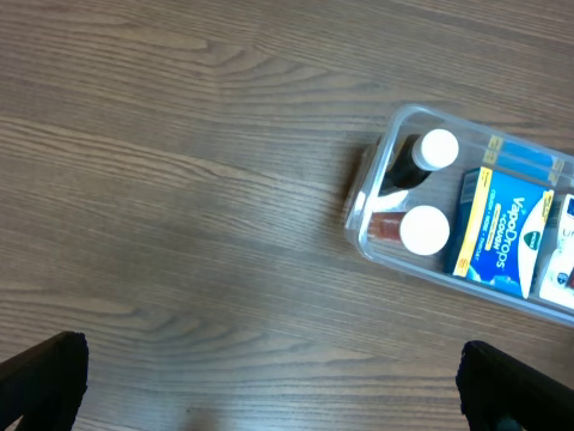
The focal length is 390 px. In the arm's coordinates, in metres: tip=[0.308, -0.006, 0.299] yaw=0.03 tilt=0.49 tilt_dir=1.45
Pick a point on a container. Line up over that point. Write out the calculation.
Container: at (494, 150)
Spot straight below the gripper: (246, 258)
Gap right in the picture ≈ 0.224 m
Gap up in the picture ≈ 0.103 m
Picture right, in the arm's axes = (cos(yaw), sin(yaw)) = (cos(0.03), sin(0.03)) = (1.000, 0.030)
Picture up, in the arm's axes = (-sin(yaw), cos(yaw)) = (-0.030, 1.000)
Move = gap right × picture right + gap up × picture up = 0.224 × (1.000, 0.030) + 0.103 × (-0.030, 1.000) = (0.221, 0.110) m
New position = tip + move = (0.308, -0.006) + (0.221, 0.110) = (0.529, 0.104) m
Length of the move = √(0.221² + 0.110²) = 0.247 m
Lined up before moving (within 0.02 m)? 0.247 ≥ 0.02, so no
